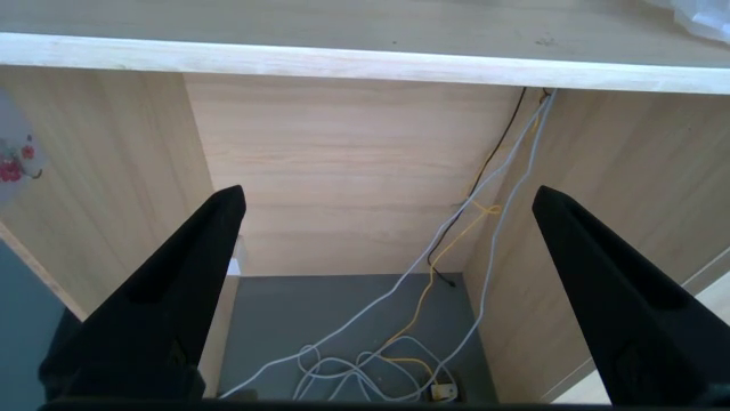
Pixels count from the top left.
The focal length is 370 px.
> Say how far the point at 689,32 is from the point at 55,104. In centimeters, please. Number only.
55.1
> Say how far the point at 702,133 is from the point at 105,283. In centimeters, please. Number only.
78.5
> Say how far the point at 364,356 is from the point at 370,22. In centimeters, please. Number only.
96.3
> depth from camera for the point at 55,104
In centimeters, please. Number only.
37.9
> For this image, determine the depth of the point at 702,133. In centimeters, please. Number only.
50.2
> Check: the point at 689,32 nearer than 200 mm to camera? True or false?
False
